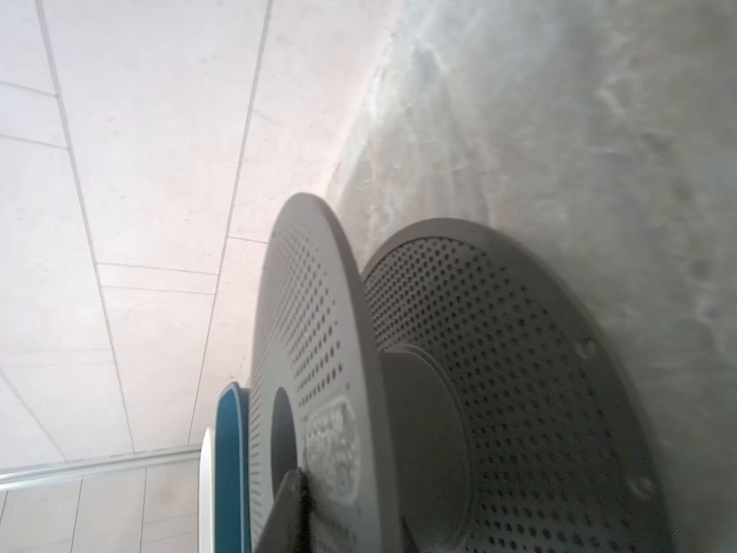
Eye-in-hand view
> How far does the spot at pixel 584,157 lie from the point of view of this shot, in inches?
4.5 inches
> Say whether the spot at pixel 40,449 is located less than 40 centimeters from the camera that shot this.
nope
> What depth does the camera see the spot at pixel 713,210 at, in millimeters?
89 millimeters
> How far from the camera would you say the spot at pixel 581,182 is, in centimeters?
11.5 centimeters
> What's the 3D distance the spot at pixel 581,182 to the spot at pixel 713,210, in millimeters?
32 millimeters
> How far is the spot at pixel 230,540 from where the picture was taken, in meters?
0.315 meters
